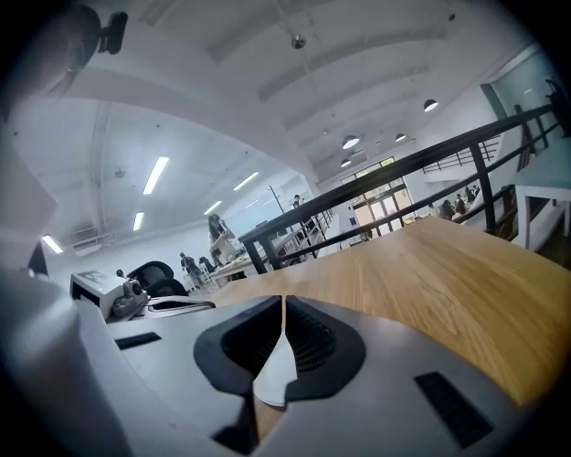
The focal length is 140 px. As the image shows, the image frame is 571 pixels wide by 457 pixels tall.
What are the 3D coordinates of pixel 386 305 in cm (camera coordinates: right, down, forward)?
(20.5, 15.5, 22.0)

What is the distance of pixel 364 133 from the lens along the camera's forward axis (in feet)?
18.306

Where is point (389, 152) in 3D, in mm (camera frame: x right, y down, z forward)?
(5478, -4017, 5719)

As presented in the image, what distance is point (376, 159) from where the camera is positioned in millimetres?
6167

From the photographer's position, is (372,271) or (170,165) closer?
(372,271)

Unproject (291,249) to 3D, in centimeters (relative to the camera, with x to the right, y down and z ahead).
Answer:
(10.4, 33.7, 223.3)

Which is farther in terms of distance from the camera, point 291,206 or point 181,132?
point 291,206

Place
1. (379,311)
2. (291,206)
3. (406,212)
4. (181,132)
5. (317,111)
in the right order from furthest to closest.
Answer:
1. (291,206)
2. (317,111)
3. (181,132)
4. (406,212)
5. (379,311)

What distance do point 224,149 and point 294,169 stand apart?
2.367 metres

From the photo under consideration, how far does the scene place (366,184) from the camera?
0.592 metres

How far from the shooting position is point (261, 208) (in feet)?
21.181

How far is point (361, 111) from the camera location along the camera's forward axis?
4.088 m

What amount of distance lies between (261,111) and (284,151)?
1458mm

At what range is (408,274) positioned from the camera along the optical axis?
10.05 inches

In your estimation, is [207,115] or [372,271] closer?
[372,271]

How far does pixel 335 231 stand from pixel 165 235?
23.035 ft

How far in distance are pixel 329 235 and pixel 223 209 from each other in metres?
5.244

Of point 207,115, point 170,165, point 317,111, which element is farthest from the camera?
point 317,111

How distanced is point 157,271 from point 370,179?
1249 millimetres

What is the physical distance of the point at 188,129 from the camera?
2.437m

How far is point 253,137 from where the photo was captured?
1772 mm

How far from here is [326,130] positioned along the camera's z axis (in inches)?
193.27

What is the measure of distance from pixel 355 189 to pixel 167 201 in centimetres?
629.3
